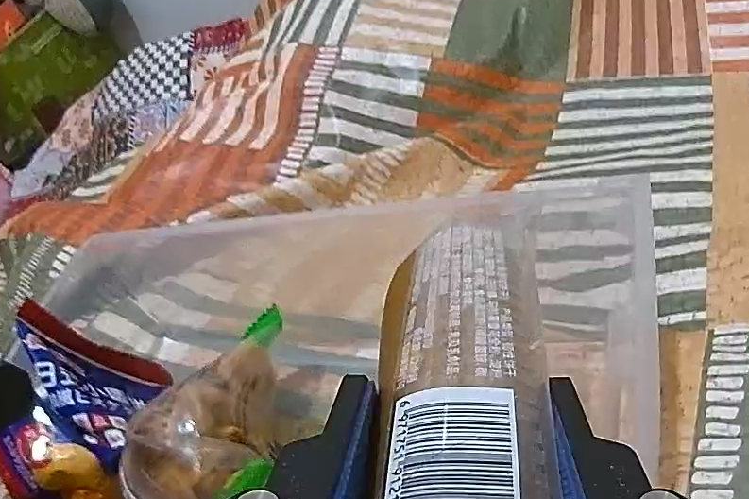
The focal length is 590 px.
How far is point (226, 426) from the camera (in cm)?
17.8
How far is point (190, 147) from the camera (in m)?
0.450
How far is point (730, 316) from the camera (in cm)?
21.2
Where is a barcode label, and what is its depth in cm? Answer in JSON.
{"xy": [450, 478], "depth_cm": 8.4}
